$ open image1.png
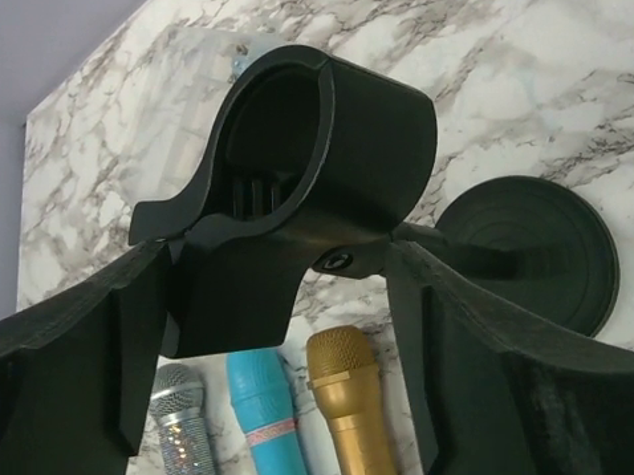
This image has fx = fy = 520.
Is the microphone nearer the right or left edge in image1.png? left
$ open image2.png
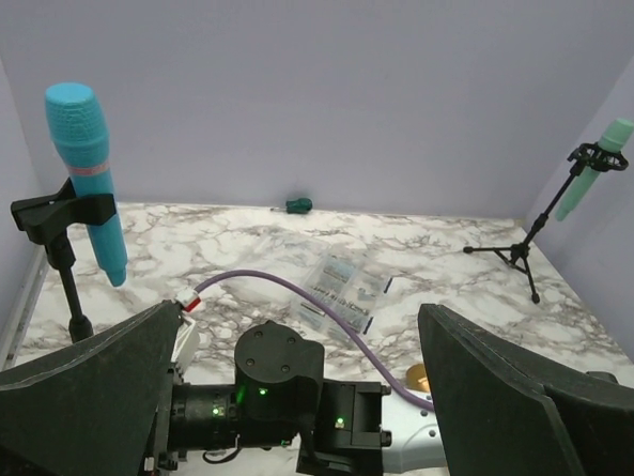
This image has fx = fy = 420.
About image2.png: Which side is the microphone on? left
